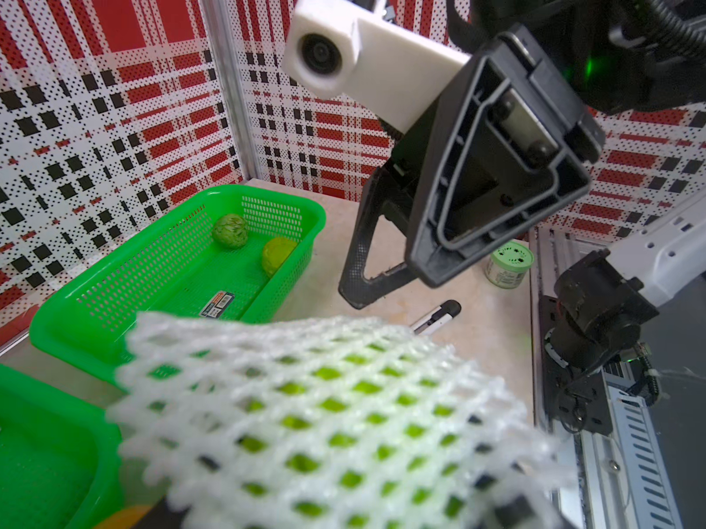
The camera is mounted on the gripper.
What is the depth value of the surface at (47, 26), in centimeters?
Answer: 42.0
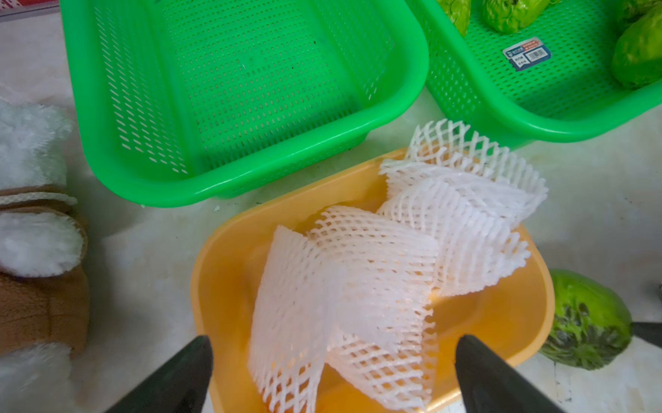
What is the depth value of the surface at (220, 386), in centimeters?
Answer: 16.2
